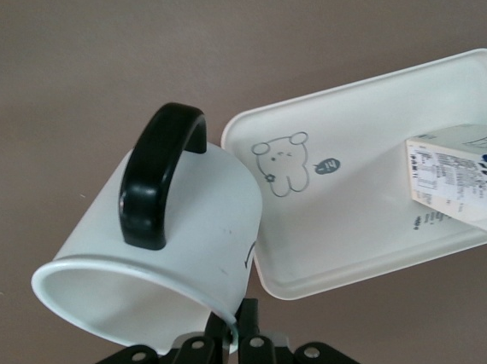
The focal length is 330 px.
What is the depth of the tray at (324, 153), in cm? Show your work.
Physical span ≈ 21.9 cm
Edge pixels: (357, 82), (407, 266)
Span in pixels = √((407 − 357)² + (266 − 82)²) = 191 px
Depth = focal length × physical span / span in pixels = 330 × 21.9 / 191 = 37.8 cm
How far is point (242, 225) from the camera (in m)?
0.155
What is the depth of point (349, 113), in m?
0.342
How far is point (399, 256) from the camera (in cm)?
38.9
